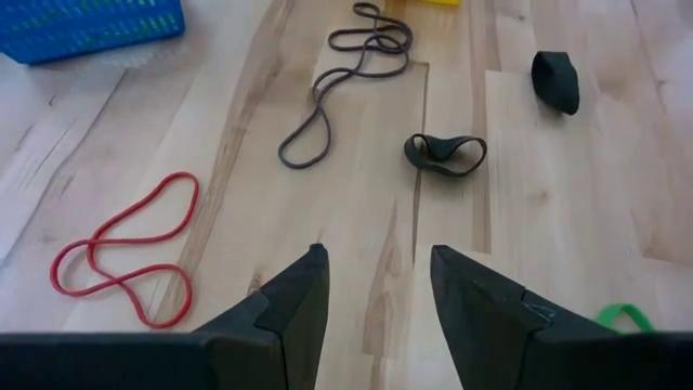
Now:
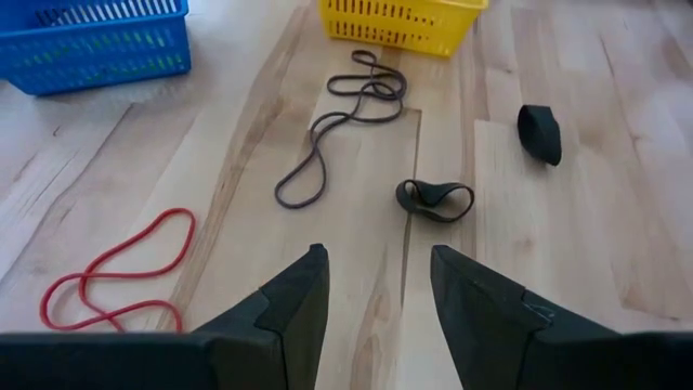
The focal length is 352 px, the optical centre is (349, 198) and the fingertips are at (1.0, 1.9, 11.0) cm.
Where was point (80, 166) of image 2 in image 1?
[79, 134]
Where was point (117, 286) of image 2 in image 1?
[125, 251]
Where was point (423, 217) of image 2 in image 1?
[434, 172]
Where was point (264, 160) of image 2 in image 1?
[266, 121]
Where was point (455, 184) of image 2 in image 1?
[466, 137]
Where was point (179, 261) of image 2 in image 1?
[185, 225]
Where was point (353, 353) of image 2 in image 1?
[365, 309]
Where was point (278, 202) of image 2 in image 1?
[283, 162]
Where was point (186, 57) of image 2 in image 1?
[180, 17]
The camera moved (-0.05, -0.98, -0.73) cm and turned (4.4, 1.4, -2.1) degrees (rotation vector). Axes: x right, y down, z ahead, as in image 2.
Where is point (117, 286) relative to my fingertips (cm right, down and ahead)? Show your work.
Same point in image 1: (125, 251)
Lens distortion: small
Corrected for the turn = (125, 251) rotated by (-4.4, -1.4, 2.1) degrees = (107, 271)
Shift in y = 271 − 286 = -15 px
Pixels from centre = 271 − 198 = 73 px
Depth = (focal length × move down − pixels from centre × move ahead) / shift = (352 × (-0.98) − 73 × (-0.73)) / (-15) = (-344.96 − (-53.29)) / (-15) = -291.67 / (-15) = 19.4 cm
Right of the camera = (x − centre x) × depth / focal length = (117 − 349) × 19.4 / 352 = -12.8 cm
Down from the camera = (y − centre y) × depth / focal length = (286 − 198) × 19.4 / 352 = 4.8 cm
Offset = (right, down, depth) − fingertips = (-12.8, 4.8, 19.4) − (1.0, 1.9, 11.0) = (-13.8, 2.9, 8.4) cm
Between the fingers? no
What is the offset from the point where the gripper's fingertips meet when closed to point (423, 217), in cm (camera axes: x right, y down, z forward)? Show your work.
Same point in image 1: (434, 172)
Lens distortion: small
Corrected for the turn = (434, 172) rotated by (-4.4, -1.4, 2.1) degrees = (425, 202)
Shift in y = 202 − 217 = -15 px
Pixels from centre = 202 − 198 = 4 px
Depth = (focal length × move down − pixels from centre × move ahead) / shift = (352 × (-0.98) − 4 × (-0.73)) / (-15) = (-344.96 − (-2.92)) / (-15) = -342.04 / (-15) = 22.8 cm
Right of the camera = (x − centre x) × depth / focal length = (423 − 349) × 22.8 / 352 = 4.8 cm
Down from the camera = (y − centre y) × depth / focal length = (217 − 198) × 22.8 / 352 = 1.2 cm
Offset = (right, down, depth) − fingertips = (4.8, 1.2, 22.8) − (1.0, 1.9, 11.0) = (3.8, -0.7, 11.8) cm
Between the fingers? no
